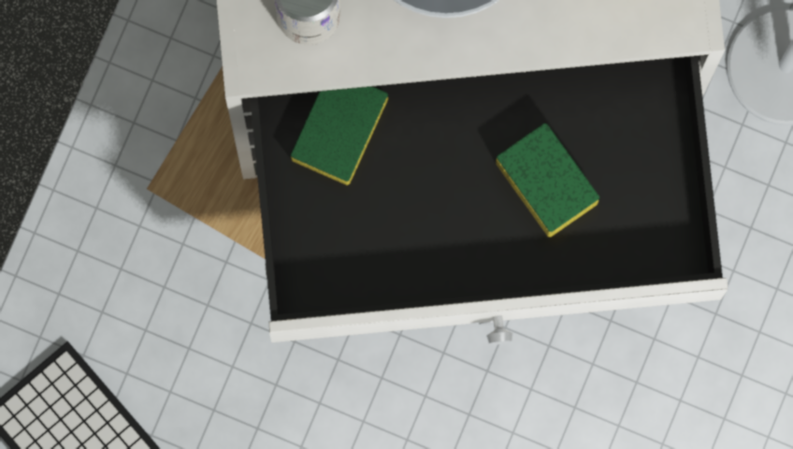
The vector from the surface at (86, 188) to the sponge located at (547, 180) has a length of 0.68 m.
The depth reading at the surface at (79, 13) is 4.93 m.
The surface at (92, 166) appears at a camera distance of 4.23 m.
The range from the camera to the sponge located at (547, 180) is 3.77 m.
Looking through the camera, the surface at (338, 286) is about 3.79 m away.
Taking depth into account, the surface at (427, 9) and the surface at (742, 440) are 0.77 m apart.
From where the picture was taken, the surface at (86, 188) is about 4.22 m away.
